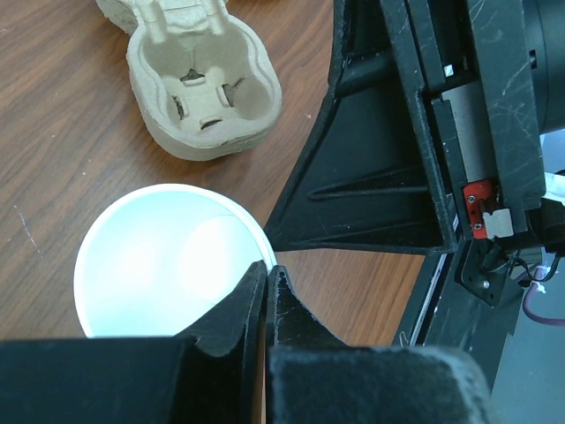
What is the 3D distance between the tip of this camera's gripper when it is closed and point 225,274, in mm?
27

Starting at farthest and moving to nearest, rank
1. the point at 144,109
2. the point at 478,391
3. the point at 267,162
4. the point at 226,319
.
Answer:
the point at 267,162 → the point at 144,109 → the point at 226,319 → the point at 478,391

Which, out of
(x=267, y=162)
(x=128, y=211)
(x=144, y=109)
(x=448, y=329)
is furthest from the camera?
(x=448, y=329)

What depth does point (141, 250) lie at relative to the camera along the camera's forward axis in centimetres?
15.7

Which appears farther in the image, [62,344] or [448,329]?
[448,329]

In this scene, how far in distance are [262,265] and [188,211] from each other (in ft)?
0.14

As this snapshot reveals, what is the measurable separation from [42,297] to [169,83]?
7.58 inches

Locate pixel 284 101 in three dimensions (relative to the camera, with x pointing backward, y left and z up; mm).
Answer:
(-368, 4, 121)

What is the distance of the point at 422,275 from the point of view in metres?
0.40

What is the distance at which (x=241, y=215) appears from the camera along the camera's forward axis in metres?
0.14

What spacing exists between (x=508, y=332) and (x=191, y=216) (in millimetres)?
446

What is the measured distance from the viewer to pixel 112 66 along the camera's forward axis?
30.3cm

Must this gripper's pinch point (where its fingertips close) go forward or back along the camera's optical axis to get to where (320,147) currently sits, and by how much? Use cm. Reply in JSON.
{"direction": "back", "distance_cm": 2.3}

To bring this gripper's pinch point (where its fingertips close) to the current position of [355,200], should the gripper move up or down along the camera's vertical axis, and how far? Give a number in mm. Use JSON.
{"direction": "up", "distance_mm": 30}

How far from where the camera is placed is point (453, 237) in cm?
10.8

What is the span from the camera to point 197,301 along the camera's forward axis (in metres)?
0.17

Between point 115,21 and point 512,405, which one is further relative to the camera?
point 512,405

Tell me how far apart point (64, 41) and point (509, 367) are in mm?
587

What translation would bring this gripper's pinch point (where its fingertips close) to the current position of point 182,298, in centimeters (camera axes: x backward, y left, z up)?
(-1.7, 4.3, -1.6)

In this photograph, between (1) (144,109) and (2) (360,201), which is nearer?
(2) (360,201)

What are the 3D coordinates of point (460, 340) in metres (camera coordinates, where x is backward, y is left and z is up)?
(-0.399, -0.201, -0.147)

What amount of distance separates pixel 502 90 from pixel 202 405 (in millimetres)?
91

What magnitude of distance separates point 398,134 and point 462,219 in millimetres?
34

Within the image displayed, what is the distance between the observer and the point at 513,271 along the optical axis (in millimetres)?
444

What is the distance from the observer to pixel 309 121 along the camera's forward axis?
1.233 ft

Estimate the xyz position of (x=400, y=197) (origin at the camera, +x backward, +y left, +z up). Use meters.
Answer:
(-0.122, -0.040, 0.006)

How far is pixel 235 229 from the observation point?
16.0 centimetres
